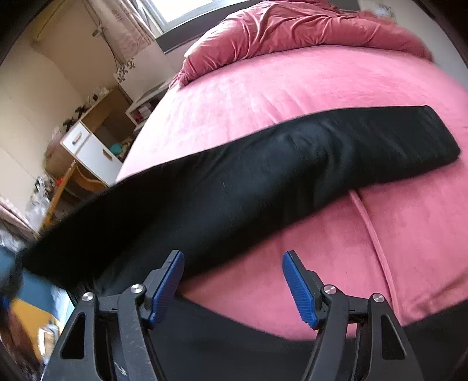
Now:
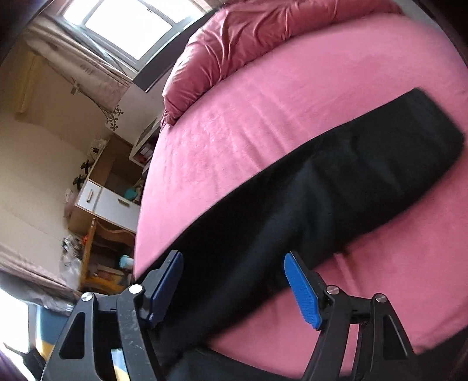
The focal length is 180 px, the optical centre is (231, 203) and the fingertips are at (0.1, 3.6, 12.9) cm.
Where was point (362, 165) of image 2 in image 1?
[376, 137]
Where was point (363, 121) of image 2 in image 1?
[378, 110]
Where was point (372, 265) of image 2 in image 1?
[384, 213]
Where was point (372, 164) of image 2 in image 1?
[384, 138]
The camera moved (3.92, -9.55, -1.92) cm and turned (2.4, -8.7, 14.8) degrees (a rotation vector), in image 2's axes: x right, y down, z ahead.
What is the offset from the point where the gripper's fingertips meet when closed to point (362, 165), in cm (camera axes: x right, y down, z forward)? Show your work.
Same point in image 1: (376, 137)
Lens distortion: too large to triangulate
Depth by eye: about 16.6 cm
Right of the camera: about 15.3 cm
Down from the camera: about -4.4 cm
From the fingertips = (right, down, depth) - fingertips = (15.3, -4.4, 16.6) - (0.1, 3.6, 12.9) = (15.2, -8.0, 3.7) cm
Between the fingers? no
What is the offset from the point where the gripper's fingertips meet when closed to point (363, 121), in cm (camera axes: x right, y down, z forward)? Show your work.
Same point in image 1: (378, 110)
Lens distortion: too large to triangulate
Depth by eye: about 18.7 cm
Right of the camera: about 18.9 cm
Down from the camera: about -11.8 cm
From the fingertips = (right, down, depth) - fingertips = (18.9, -11.8, 18.7) - (0.1, 3.6, 12.9) = (18.8, -15.4, 5.8) cm
Between the fingers? no
